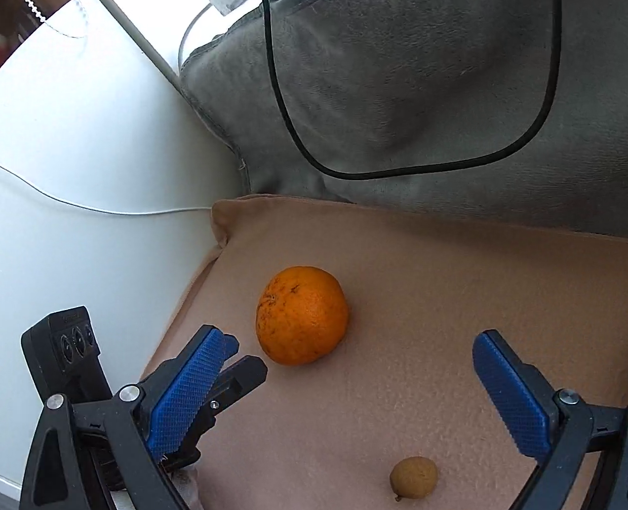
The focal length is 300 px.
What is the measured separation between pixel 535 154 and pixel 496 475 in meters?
0.173

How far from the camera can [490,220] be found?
176 mm

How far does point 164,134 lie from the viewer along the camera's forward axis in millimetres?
303

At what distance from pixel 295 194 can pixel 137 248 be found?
0.640ft

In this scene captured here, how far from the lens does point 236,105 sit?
26.0 centimetres

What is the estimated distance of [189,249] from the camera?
0.360m

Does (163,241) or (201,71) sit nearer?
(201,71)

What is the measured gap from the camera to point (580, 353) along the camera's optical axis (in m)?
0.116

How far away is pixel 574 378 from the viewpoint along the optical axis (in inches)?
4.40

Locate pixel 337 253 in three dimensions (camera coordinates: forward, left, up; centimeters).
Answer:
(26.7, -2.1, 0.1)

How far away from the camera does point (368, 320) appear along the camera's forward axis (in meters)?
0.216

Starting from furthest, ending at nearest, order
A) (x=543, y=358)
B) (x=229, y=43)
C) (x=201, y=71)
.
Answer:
(x=201, y=71) → (x=229, y=43) → (x=543, y=358)

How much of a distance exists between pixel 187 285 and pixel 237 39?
28.8cm

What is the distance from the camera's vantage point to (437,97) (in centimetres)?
13.2

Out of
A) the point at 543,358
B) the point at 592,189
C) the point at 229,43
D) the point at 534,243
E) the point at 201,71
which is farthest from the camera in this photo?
the point at 201,71

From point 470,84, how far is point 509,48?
0.097 ft

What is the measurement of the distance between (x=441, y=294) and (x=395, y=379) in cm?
6.5

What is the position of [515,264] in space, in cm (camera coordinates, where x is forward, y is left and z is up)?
(16.8, -13.1, -0.8)

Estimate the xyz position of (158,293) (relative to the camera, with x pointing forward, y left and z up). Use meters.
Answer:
(0.339, 0.193, -0.048)

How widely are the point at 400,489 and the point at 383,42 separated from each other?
0.744 ft

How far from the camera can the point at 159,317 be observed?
344 mm

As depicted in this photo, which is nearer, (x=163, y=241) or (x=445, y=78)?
(x=445, y=78)

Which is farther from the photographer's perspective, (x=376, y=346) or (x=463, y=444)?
(x=376, y=346)
